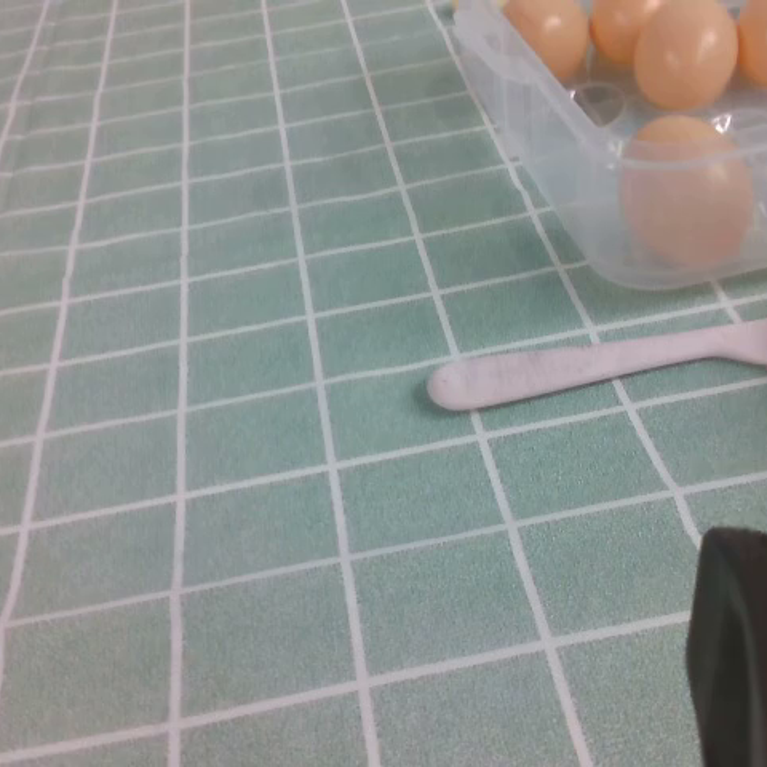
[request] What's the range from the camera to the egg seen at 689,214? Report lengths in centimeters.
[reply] 30.5 centimetres.
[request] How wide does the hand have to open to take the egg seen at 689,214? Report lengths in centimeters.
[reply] 4.1 centimetres.
